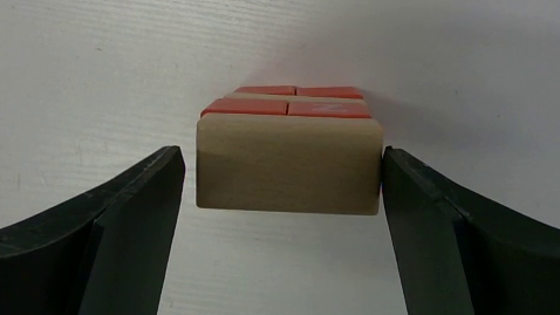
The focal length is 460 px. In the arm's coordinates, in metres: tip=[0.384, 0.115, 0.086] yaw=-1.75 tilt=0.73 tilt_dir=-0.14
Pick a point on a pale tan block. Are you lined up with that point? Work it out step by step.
Pale tan block: pixel (277, 164)
Spot straight below the gripper: (279, 157)
Error right in the picture ≈ 0.000 m
Error up in the picture ≈ -0.001 m
Picture right, in the arm's axes = (cos(yaw), sin(yaw)) = (cos(-1.75), sin(-1.75)) = (-0.178, -0.984)
Picture up, in the arm's axes = (-sin(yaw), cos(yaw)) = (0.984, -0.178)
Move = error right * picture right + error up * picture up = 0.000 * (-0.178, -0.984) + (-0.001) * (0.984, -0.178) = (-0.001, 0.000) m
New position = tip + move = (0.384, 0.115) + (-0.001, 0.000) = (0.383, 0.115) m
Length of the move = sqrt((-0.001)^2 + 0.000^2) = 0.001 m
Lined up (within 0.02 m)? 0.001 < 0.02, so yes
